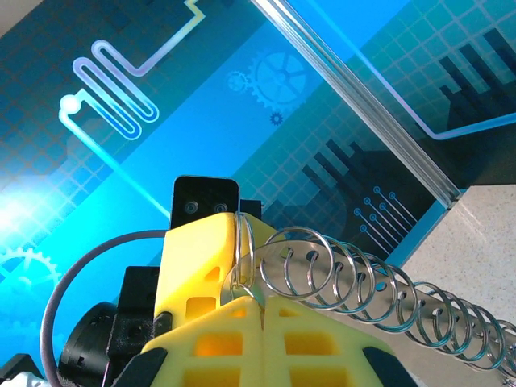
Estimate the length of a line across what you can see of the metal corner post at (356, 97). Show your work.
Real size ≈ 5.3 cm
Edges: (349, 105), (366, 88)
Apparent size = √((366 - 349)² + (105 - 88)²) = 24 px
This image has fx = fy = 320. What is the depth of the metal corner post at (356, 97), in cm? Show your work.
Distance = focal length × real size / apparent size = 320 × 5.3 / 24 = 70.7 cm
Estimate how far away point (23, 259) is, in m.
0.647
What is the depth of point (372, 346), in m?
0.063
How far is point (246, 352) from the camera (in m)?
0.062
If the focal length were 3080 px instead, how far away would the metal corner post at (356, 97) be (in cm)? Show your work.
Distance = focal length × real size / apparent size = 3080 × 5.3 / 24 = 680.2 cm
